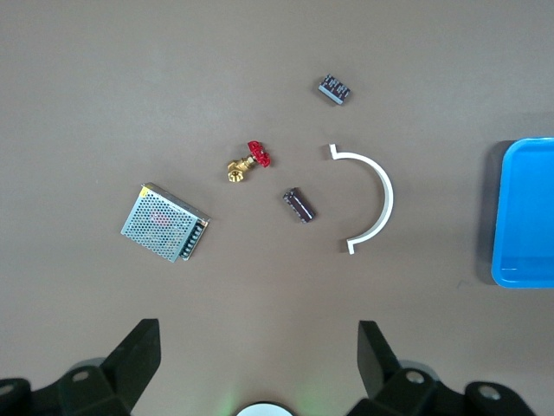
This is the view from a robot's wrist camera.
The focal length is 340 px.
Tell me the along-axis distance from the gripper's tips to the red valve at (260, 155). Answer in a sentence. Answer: Depth-wise, along the approach, the red valve at (260, 155) lies in front of the fingers by 40.2 cm.
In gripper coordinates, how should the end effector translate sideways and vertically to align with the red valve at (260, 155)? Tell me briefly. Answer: Go 2.1 cm left and 12.0 cm up.
